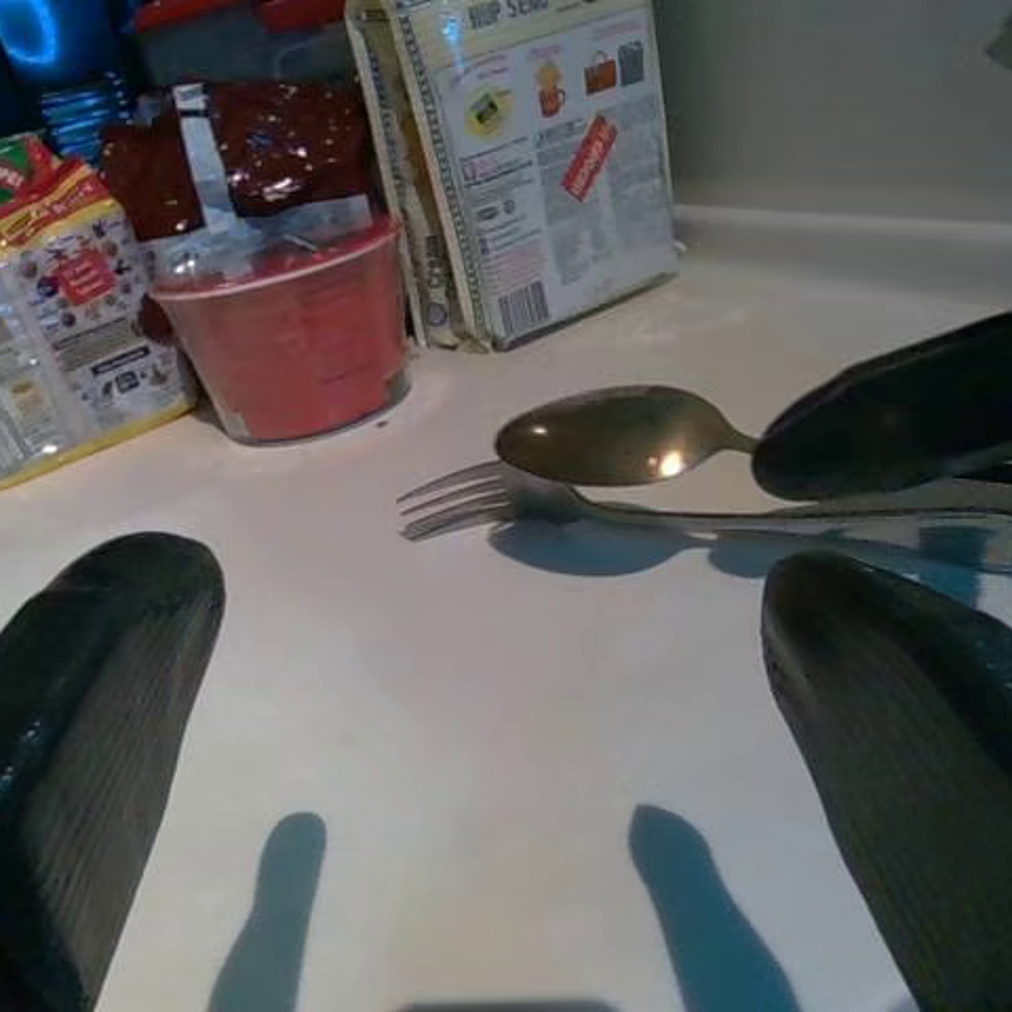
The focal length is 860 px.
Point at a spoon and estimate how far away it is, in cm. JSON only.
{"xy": [612, 437], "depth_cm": 23.4}
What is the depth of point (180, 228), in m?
0.47
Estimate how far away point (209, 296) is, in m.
0.38
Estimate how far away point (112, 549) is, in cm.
9.0
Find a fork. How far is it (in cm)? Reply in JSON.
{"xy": [983, 526], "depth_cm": 21.9}
